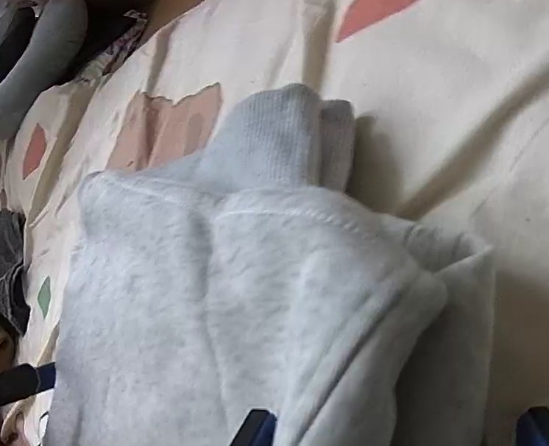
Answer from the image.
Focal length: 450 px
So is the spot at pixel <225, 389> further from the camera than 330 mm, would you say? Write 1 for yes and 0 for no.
0

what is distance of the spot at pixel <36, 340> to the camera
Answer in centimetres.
47.2 cm

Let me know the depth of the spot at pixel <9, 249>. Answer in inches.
22.9 in

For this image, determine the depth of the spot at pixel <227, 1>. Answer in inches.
14.6 in

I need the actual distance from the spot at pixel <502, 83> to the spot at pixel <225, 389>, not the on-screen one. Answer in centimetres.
14.1 cm

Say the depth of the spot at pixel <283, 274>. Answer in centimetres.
11.9 cm

